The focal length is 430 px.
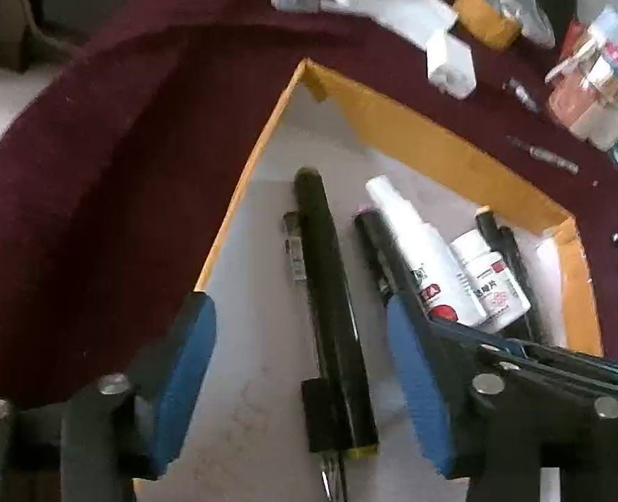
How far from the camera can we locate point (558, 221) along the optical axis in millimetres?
272

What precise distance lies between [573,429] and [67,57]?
126.0cm

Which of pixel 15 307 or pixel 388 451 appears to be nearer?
pixel 15 307

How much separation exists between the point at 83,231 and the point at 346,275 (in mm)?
118

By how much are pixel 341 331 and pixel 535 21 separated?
1342mm

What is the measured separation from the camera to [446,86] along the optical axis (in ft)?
1.19

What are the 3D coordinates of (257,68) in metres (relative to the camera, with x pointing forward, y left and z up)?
(0.262, 0.034, 0.120)

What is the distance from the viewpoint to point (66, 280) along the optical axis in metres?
0.15

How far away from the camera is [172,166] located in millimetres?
194

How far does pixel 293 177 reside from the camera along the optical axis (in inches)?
8.67

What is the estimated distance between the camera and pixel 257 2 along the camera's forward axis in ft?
1.00

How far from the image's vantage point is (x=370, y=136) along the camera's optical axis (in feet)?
0.82

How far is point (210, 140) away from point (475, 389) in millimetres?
180

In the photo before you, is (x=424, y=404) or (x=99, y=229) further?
(x=99, y=229)

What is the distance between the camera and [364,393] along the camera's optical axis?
0.545ft

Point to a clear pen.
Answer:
(315, 375)

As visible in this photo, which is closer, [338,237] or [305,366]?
[305,366]

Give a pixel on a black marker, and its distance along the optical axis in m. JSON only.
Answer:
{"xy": [333, 293], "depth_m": 0.187}

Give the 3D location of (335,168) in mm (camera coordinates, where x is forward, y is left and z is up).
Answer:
(236, -15, 46)
